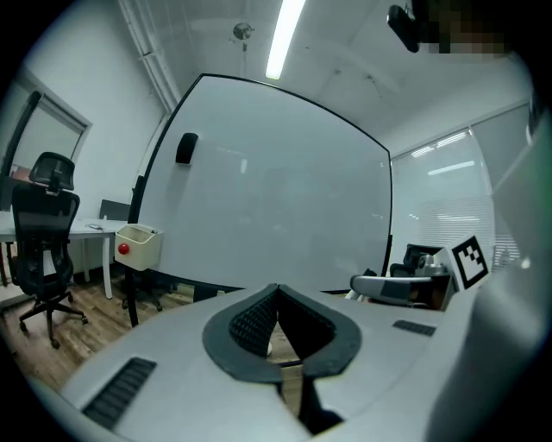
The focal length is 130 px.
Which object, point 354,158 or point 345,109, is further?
point 345,109

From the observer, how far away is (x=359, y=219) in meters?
0.56

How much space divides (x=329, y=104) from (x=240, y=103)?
3.09 metres

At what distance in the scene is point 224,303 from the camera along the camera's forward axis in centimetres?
7.1

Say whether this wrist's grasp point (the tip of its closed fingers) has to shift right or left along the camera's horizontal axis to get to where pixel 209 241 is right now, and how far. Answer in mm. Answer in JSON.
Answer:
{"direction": "left", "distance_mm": 221}

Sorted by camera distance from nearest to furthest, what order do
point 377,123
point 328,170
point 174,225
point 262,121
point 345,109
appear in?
point 174,225 < point 262,121 < point 328,170 < point 377,123 < point 345,109

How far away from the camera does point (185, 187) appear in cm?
37.3

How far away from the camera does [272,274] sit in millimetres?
445

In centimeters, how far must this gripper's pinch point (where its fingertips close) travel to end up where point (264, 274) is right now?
35.7

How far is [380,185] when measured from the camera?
617 millimetres

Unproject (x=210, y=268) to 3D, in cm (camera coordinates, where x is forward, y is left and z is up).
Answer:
(39.1, 21.2, -15.8)

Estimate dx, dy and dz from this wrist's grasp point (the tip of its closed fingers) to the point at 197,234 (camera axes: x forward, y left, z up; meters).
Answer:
(0.272, 0.256, 0.011)

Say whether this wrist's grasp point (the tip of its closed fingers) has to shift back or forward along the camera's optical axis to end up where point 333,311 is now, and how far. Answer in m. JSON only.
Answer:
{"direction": "back", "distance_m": 0.048}

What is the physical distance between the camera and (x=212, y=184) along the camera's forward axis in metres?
0.40

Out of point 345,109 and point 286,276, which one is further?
point 345,109

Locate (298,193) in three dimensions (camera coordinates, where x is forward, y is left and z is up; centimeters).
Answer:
(47.4, -8.8, 10.2)

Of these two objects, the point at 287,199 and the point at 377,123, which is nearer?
the point at 287,199

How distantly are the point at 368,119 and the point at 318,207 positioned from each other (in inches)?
137.06

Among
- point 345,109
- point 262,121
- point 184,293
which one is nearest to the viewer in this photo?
point 262,121

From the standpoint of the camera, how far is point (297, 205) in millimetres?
471

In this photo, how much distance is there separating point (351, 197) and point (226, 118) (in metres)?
0.62

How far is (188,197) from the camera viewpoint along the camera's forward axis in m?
0.38

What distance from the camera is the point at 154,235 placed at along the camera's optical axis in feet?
0.99

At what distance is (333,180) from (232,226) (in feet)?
1.46

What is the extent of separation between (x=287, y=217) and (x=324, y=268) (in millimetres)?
270

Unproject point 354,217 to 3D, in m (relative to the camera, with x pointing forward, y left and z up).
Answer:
(0.550, -0.370, 0.015)

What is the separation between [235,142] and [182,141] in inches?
7.12
